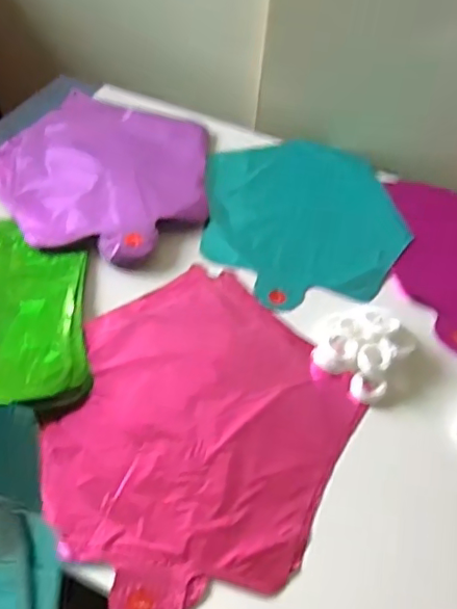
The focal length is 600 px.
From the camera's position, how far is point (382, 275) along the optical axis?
54.9 cm

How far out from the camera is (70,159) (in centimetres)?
60.7

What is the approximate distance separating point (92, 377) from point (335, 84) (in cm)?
50.4

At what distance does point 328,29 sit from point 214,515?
1.947 feet

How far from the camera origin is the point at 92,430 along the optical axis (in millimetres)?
426

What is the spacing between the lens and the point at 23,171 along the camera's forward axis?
602mm

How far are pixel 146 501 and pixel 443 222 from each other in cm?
44.0

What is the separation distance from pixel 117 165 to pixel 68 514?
0.35 meters

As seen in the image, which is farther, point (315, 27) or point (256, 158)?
point (315, 27)

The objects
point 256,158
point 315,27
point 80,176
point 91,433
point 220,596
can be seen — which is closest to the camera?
point 220,596

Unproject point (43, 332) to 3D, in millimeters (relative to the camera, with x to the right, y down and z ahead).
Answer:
(-143, 21, 459)

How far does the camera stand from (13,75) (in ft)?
3.15

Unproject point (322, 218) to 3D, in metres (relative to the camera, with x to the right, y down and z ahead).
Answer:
(0.093, -0.085, 0.592)

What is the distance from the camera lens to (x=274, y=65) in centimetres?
74.9

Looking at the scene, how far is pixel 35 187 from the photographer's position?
1.911ft

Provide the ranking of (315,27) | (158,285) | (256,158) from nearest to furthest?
(158,285) < (256,158) < (315,27)

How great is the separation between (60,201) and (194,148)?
156 millimetres

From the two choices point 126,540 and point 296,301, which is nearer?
point 126,540

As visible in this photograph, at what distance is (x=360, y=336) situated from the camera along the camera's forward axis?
0.48 metres

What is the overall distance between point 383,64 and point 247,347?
0.44 meters

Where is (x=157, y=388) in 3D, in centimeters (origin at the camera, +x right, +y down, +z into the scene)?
(-5.4, 6.4, 45.2)

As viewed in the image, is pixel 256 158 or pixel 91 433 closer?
pixel 91 433

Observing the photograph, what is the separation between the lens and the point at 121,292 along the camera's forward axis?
0.51 m
